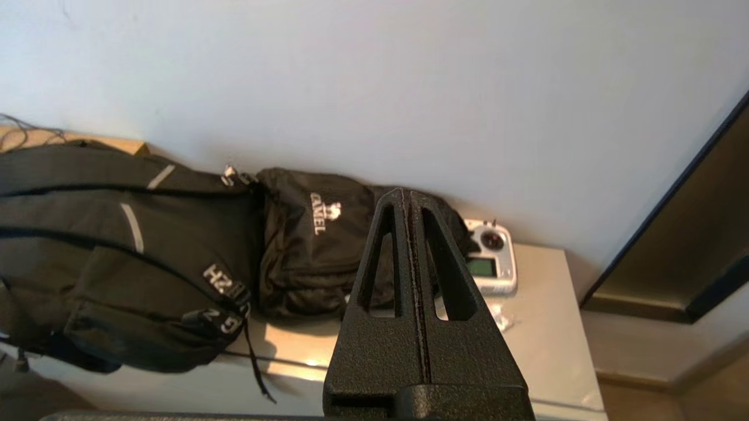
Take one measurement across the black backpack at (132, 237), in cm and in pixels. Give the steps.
Actual size ~ 30.8 cm
Opposite edges: (132, 156), (132, 365)
Apparent size = 365 - 156 = 209 px
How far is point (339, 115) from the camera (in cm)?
66.1
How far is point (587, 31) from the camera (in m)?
0.52
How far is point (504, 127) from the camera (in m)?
0.64
